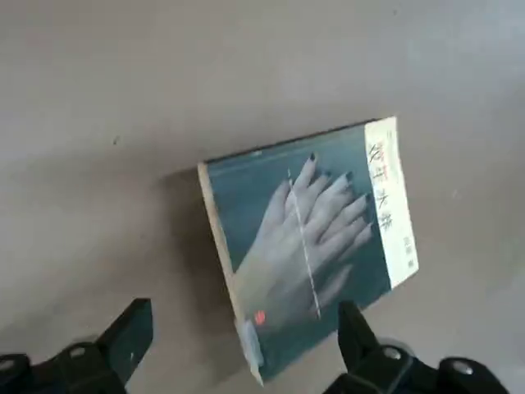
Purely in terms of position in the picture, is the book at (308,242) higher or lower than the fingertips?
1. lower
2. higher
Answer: 2. higher
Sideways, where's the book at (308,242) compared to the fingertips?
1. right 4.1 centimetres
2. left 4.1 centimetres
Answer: 1. right 4.1 centimetres
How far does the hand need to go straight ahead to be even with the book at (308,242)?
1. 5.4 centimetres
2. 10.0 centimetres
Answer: 2. 10.0 centimetres
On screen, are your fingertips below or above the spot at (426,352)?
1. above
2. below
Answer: 1. above
